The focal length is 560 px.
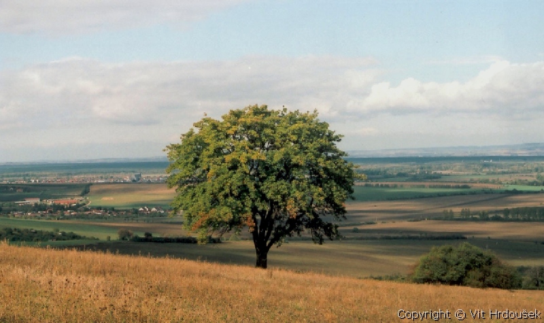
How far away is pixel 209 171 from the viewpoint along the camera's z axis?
4116cm

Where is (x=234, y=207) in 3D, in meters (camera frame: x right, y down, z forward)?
(-2.56, 3.15, 38.97)

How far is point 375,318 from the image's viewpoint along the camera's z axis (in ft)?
62.6

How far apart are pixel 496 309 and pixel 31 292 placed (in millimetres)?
20227

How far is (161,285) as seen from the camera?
21.0 metres

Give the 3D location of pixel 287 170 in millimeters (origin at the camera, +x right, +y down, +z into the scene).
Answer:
(1178, 651, 41500)

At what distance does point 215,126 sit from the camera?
42.9m

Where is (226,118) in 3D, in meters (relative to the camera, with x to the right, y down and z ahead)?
(-3.46, -3.28, 43.09)

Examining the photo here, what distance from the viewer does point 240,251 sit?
7719 centimetres

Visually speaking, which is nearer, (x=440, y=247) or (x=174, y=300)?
(x=174, y=300)

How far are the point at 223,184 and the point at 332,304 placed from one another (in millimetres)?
19266

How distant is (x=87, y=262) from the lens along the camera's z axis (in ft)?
83.1

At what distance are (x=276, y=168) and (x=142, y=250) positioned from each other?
34445mm

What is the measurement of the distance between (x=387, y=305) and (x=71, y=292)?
1254 cm

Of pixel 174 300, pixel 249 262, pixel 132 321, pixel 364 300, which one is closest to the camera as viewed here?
pixel 132 321

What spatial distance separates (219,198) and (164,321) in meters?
25.1

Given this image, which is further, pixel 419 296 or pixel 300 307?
pixel 419 296

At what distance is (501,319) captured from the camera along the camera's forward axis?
872 inches

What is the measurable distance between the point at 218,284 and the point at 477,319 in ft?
34.0

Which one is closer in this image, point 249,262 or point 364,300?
point 364,300

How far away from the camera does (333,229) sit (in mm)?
44938

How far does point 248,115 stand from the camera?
139ft

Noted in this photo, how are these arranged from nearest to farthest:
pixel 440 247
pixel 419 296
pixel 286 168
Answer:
pixel 419 296, pixel 286 168, pixel 440 247
